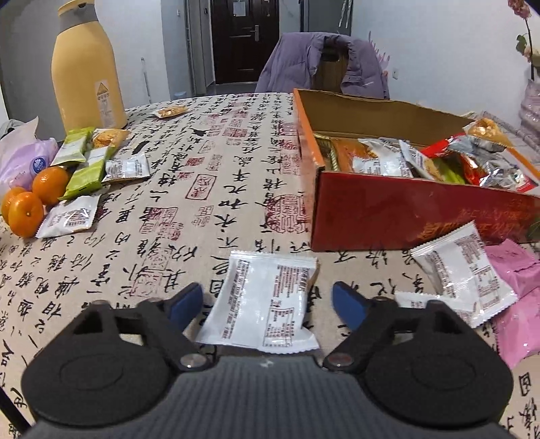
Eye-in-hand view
> How much farther away does pixel (85, 97) sit than pixel (330, 344)? Use centimetres.
19.0 cm.
> Tell me if pixel (320, 409) is beyond 8 cm from the camera.
No.
> From the camera, how far is pixel (190, 127)? Use centimetres.
38.1 cm.
> What's the straight distance from pixel (85, 97) over to pixel (390, 87)? Use centimetres.
199.9 cm.
